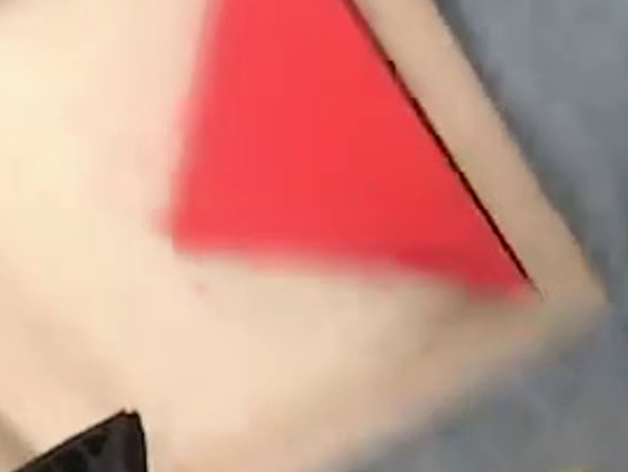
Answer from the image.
[request] How far away from the viewer does point [571, 366] sit?
[reply] About 8.6 inches.
[request] Next, the distance between point [608, 115] and point [571, 366].
[reply] Approximately 2.1 inches.
[request] For this image, determine the depth of point [608, 115].
[reply] Roughly 7.9 inches.
[request] Can you tell how far point [557, 43] is from the camera?
[reply] About 7.6 inches.
[request] Compute the depth of point [452, 268] in camera coordinates.
[reply] Close to 7.8 inches.
[request] Between point [557, 43] and point [575, 203], how far is it?
[reply] 1.2 inches or so.
[request] Taking depth into account, what's the distance between point [452, 268] and point [129, 47]?
[reply] Somewhere around 2.8 inches.
